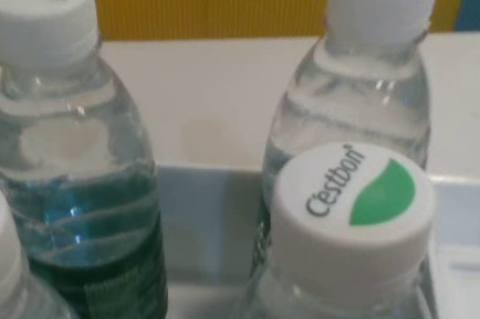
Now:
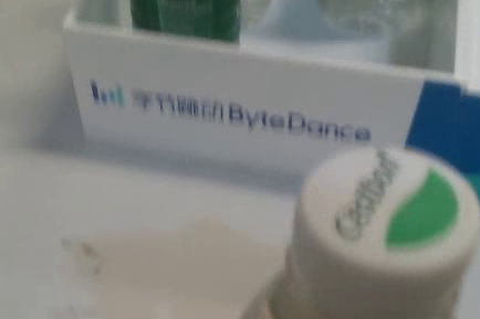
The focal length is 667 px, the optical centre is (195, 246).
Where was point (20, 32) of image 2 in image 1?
out of view
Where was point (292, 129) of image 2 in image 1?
out of view
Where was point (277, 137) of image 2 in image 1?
out of view
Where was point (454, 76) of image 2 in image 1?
out of view
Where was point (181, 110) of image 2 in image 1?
out of view
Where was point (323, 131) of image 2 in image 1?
out of view
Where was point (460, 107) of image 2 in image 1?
out of view
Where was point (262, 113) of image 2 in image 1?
out of view
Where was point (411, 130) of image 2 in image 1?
out of view
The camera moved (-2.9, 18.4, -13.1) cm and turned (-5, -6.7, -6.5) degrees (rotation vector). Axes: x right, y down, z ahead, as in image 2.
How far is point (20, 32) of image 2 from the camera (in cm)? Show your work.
Same point in image 1: out of view, so can't triangulate
Depth by eye ≈ 46.5 cm
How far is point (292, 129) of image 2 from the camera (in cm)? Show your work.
Same point in image 1: out of view, so can't triangulate
Depth by eye ≈ 35.4 cm
